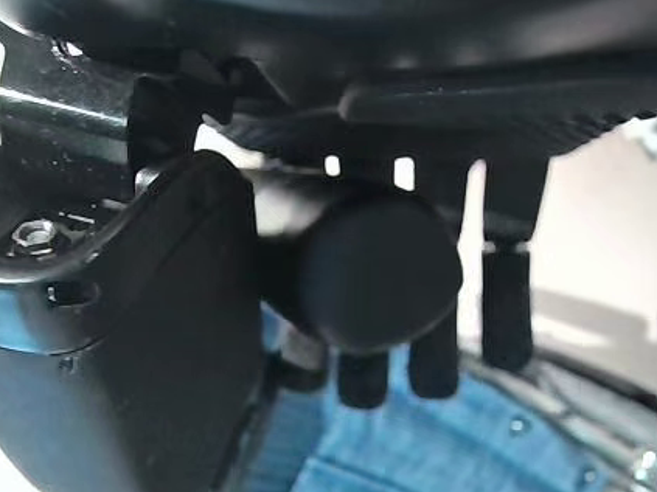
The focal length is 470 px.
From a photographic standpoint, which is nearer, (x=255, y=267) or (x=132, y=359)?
(x=132, y=359)

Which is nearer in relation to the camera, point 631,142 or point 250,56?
point 250,56

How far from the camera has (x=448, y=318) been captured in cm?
12.5

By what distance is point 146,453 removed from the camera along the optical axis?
0.218 feet

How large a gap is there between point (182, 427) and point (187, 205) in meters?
0.033

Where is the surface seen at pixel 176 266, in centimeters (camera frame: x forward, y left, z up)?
(6.6, 2.0, -0.3)

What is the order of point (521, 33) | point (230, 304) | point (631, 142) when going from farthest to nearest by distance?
point (631, 142), point (230, 304), point (521, 33)

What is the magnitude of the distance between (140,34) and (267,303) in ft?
0.149

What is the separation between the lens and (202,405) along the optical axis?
0.244 feet

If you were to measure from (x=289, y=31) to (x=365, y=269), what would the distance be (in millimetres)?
41

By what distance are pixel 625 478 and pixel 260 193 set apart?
0.954 ft

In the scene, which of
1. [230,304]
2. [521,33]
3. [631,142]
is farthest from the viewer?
[631,142]

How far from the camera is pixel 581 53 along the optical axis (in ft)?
0.174

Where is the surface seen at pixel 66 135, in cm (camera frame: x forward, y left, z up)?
(6.3, 3.1, 1.3)

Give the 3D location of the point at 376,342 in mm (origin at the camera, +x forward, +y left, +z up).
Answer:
(86, -9, -18)

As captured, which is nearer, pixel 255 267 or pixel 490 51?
pixel 490 51

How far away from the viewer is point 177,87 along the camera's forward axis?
0.220 ft

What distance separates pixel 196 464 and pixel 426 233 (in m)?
0.057

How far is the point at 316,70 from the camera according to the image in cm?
6.0

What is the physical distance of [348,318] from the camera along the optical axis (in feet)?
0.276

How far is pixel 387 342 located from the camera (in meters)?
0.087

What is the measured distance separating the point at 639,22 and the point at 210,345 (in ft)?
0.225

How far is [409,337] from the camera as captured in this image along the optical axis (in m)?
0.089
